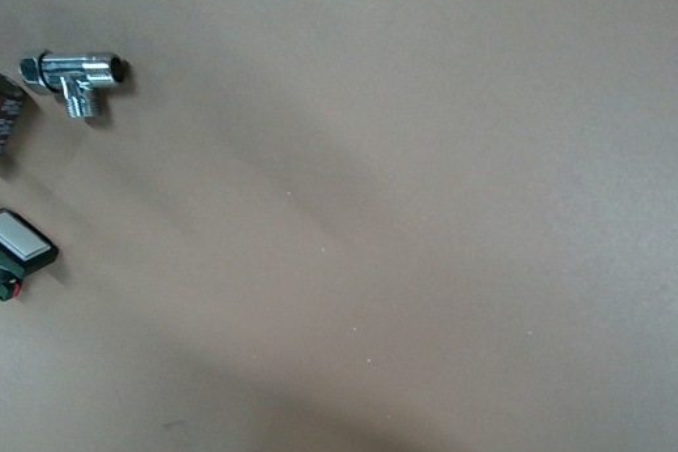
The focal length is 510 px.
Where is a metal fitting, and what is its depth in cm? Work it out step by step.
Pixel: (75, 75)
Edges: (24, 82), (114, 85)
Span in pixels = sqrt((114 - 24)^2 + (85 - 82)^2) = 90 px
Real span ≈ 5.4 cm
Distance = focal length * real span / span in pixels = 510 * 5.4 / 90 = 30.6 cm
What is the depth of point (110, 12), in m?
0.306
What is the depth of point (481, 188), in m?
0.305
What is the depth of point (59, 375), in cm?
41.4
